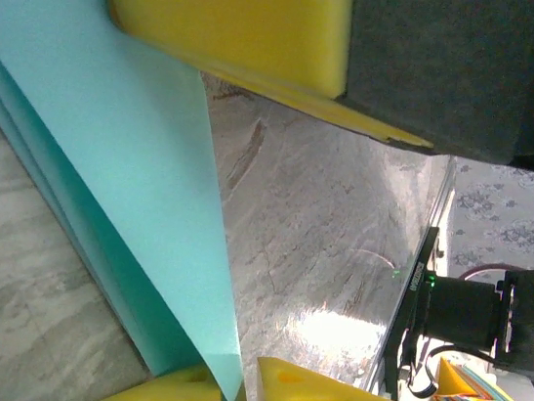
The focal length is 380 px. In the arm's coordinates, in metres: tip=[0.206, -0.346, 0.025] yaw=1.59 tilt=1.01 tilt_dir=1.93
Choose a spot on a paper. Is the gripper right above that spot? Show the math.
Paper: pixel (143, 175)
Going straight down, the gripper lands at: (240, 379)
Error right in the picture ~ -0.020 m
Error up in the picture ~ 0.049 m
Picture right, in the arm's axes = (cos(yaw), sin(yaw)) = (cos(1.59), sin(1.59)) = (-0.019, 1.000)
Picture up, in the arm's axes = (-sin(yaw), cos(yaw)) = (-1.000, -0.019)
Move = error right * picture right + error up * picture up = -0.020 * (-0.019, 1.000) + 0.049 * (-1.000, -0.019) = (-0.049, -0.021) m
Target = tip + move = (0.206, -0.346) + (-0.049, -0.021) = (0.157, -0.367) m
Length of the move = sqrt((-0.049)**2 + (-0.021)**2) = 0.053 m
Lined up (within 0.02 m)? 0.053 >= 0.02, so no
